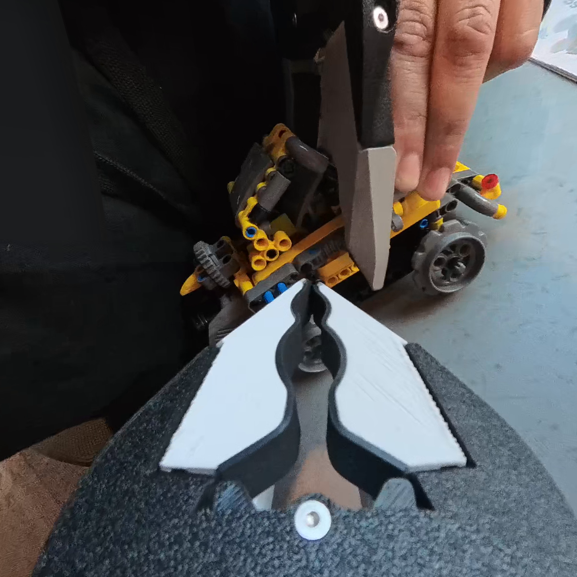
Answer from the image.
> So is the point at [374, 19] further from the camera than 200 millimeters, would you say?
No
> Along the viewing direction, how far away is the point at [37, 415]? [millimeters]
Approximately 148 millimeters
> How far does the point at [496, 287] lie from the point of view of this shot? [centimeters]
Approximately 15.7 centimeters
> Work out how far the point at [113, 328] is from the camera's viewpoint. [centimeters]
Approximately 16.1 centimeters
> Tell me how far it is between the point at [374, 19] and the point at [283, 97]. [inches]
Approximately 5.6 inches
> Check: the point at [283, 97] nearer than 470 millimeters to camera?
Yes
